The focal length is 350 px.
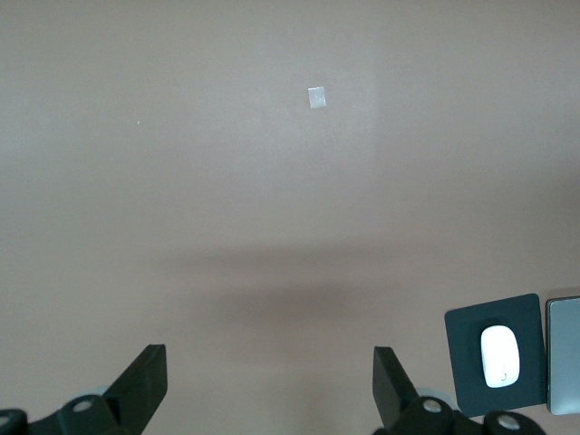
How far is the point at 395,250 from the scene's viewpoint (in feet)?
1.879

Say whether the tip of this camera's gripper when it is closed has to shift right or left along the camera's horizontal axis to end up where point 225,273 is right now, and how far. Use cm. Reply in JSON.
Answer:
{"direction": "left", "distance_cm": 10.0}

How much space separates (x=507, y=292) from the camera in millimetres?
584

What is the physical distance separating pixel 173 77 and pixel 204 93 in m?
0.052

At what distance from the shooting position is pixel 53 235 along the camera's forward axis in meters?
0.564

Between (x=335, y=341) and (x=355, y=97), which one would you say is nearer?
(x=355, y=97)

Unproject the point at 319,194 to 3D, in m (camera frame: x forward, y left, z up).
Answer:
(0.559, -0.042, 0.043)

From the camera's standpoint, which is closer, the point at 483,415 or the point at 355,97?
the point at 355,97

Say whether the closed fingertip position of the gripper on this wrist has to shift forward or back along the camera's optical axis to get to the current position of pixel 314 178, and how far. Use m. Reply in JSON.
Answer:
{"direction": "forward", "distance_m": 0.391}

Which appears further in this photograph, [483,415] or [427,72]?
[483,415]

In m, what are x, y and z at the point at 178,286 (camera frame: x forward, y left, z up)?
(0.578, 0.188, -0.108)

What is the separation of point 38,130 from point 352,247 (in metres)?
0.526

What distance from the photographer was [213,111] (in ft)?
1.769

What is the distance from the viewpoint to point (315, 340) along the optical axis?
1.946 feet

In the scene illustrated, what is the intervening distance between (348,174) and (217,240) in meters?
0.234

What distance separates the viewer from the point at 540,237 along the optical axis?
1.874ft

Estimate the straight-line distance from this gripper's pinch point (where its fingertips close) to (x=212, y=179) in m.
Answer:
0.426

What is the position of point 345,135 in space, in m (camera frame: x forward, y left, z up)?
(0.546, -0.082, 0.134)

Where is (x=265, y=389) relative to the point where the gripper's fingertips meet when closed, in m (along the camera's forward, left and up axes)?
(0.441, 0.036, -0.228)

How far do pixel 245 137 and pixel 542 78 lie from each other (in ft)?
1.531

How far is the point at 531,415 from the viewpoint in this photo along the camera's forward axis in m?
0.614

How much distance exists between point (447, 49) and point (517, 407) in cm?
61.5

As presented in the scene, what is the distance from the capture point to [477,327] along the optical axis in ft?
1.940

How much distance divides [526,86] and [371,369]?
0.519 meters

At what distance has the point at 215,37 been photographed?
1.718 ft
